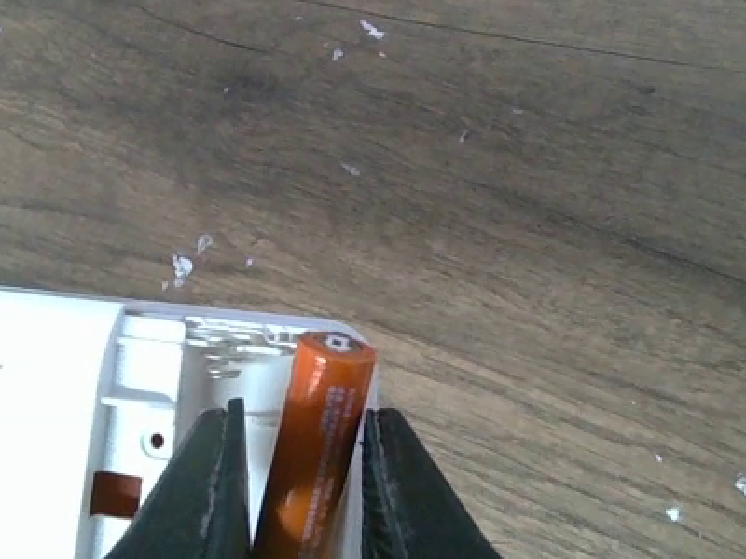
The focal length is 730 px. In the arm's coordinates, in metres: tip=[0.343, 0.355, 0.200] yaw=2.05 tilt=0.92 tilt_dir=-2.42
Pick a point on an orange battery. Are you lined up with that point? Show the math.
Orange battery: pixel (312, 453)
Spot straight below the gripper: (334, 454)
Offset right in the image: about 0.000 m
Offset up in the image: about -0.001 m
Image right, in the arm's axes = (cos(yaw), sin(yaw)) = (cos(2.05), sin(2.05)) = (-0.461, 0.887)
Image up, in the arm's axes = (-sin(yaw), cos(yaw)) = (-0.887, -0.461)
Move = offset right * image right + offset up * image up = 0.000 * (-0.461, 0.887) + (-0.001) * (-0.887, -0.461) = (0.001, 0.000) m
Target = tip + move = (0.343, 0.355) + (0.001, 0.000) = (0.344, 0.355) m
Distance to move = sqrt(0.001^2 + 0.000^2) = 0.001 m
Lined up (within 0.02 m)? 0.001 < 0.02, so yes
